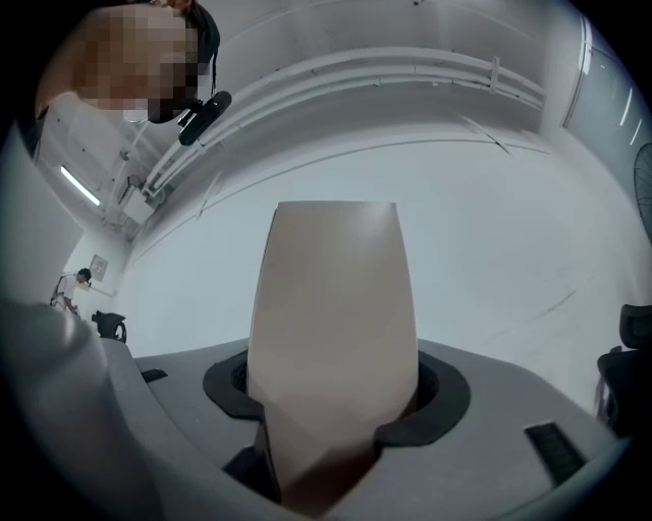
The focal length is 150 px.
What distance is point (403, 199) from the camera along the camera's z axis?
23.02 inches

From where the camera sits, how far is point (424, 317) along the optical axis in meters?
0.384

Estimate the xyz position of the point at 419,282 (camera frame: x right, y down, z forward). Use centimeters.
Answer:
(28.2, 7.3, 43.3)

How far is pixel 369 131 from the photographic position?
1.026 metres

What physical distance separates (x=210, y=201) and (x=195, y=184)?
122.4 cm

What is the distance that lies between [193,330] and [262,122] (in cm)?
277.2

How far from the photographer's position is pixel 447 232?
47.1 cm

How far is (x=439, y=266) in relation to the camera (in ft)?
1.423

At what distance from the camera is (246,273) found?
0.642 m

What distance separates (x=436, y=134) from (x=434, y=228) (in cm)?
89.0

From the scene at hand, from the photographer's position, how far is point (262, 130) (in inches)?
67.48

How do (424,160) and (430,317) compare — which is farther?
(424,160)

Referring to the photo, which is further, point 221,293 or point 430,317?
point 221,293

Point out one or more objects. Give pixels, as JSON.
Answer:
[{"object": "folder", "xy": [332, 327]}]

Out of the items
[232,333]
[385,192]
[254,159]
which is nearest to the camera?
[232,333]

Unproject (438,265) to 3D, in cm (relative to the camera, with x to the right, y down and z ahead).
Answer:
(35.8, 2.0, 43.5)

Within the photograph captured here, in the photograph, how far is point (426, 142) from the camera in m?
0.737

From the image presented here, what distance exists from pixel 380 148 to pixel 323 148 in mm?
484
